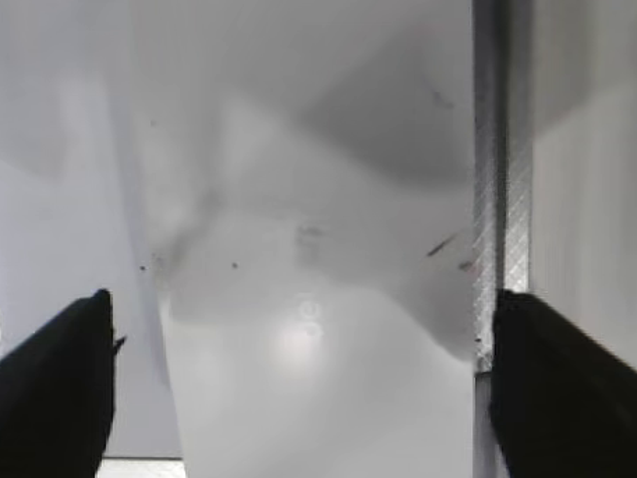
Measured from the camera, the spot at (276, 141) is 5.3 inches away.
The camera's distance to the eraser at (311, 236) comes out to 5.4 inches.
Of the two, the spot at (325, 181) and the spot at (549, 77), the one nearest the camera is the spot at (325, 181).
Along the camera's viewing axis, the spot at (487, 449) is 7.2 inches out.
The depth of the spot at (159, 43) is 5.3 inches.
